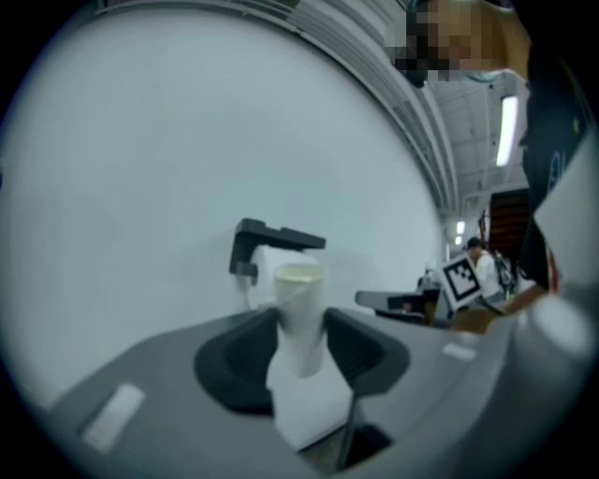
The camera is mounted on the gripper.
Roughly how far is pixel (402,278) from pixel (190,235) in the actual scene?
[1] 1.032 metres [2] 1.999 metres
1
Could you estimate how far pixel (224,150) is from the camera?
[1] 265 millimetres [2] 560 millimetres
1
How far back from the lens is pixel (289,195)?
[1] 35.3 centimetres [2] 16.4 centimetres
1
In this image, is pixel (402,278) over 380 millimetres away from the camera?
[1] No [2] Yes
2
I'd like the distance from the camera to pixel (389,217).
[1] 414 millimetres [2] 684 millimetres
2
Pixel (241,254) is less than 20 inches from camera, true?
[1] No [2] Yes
2
